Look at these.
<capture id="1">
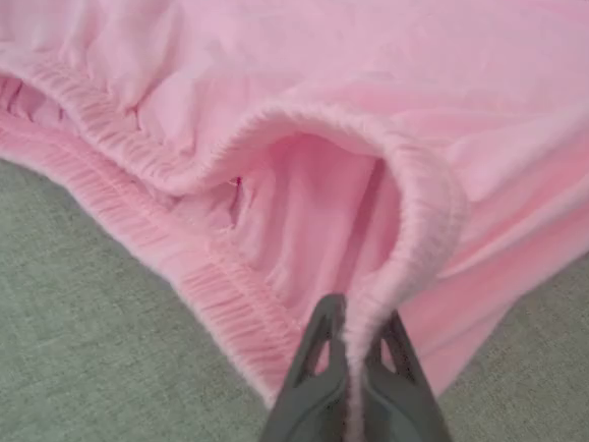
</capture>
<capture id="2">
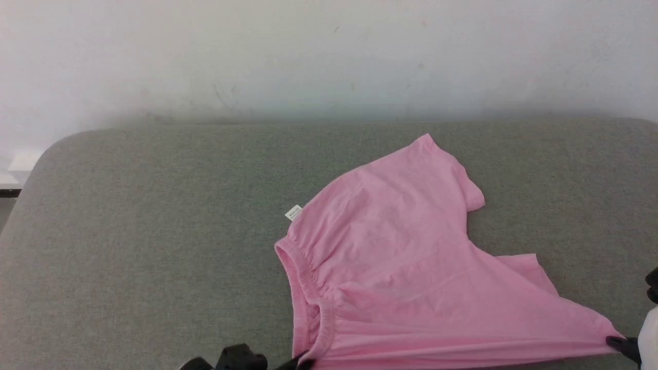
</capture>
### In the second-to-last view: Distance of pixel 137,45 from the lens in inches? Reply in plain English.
Depth: 7.9 inches.

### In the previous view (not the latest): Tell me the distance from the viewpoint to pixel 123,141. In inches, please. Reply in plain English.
Depth: 7.0 inches.

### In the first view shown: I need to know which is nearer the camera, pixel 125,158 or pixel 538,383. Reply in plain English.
Pixel 538,383 is closer.

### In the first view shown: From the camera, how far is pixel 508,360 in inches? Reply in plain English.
6.0 inches from the camera.

